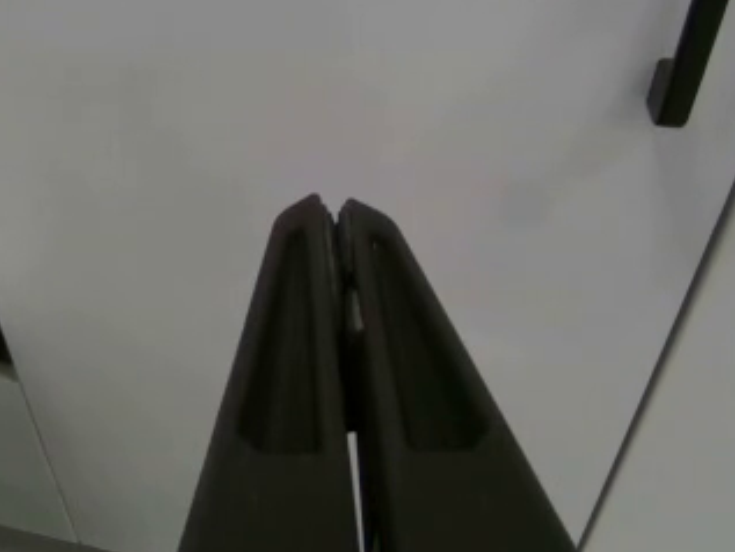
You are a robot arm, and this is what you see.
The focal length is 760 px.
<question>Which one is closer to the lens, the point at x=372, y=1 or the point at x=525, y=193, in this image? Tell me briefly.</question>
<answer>The point at x=372, y=1 is closest.</answer>
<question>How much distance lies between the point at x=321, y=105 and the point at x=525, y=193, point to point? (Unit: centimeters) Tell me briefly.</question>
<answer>approx 9.6 centimeters</answer>
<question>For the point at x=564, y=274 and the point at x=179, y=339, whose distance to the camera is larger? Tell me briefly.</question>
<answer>I think the point at x=179, y=339.</answer>
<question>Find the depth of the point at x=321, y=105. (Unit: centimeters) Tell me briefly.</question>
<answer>Roughly 32.4 centimeters.</answer>
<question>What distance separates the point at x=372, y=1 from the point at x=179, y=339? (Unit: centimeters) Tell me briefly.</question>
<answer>They're about 23.3 centimeters apart.</answer>
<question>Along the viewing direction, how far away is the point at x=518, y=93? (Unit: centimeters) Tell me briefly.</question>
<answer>Looks like 30.9 centimeters.</answer>
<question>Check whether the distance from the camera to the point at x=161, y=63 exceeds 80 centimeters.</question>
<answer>No.</answer>
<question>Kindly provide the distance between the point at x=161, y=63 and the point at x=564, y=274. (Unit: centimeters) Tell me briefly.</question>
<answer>Looks like 20.7 centimeters.</answer>
